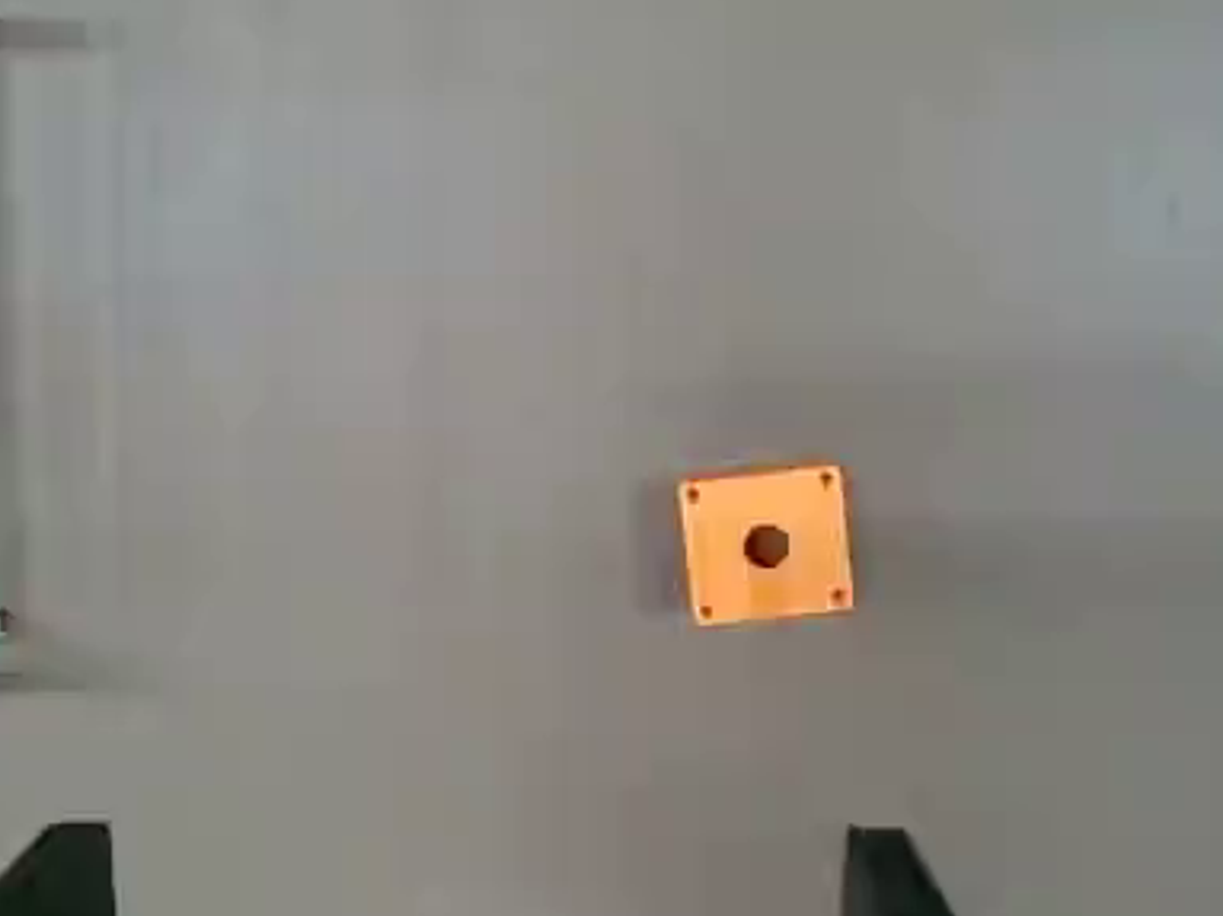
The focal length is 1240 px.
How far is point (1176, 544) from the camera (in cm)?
62.6
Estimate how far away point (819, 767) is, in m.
0.646
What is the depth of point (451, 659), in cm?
64.1
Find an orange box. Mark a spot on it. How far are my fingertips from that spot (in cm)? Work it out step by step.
Where the fingertips would meet: at (486, 847), depth ≈ 15.6 cm
Orange box: at (761, 531), depth ≈ 59.8 cm
Ahead = object depth - fingertip depth = 59.8 - 15.6 = 44.2 cm
Right of the fingertips ≈ 10.9 cm
Down from the fingertips ≈ -0.9 cm
Straight-line distance = √(ahead² + right² + down²) = √(44.2² + 10.9² + (-0.9)²) = 45.5 cm
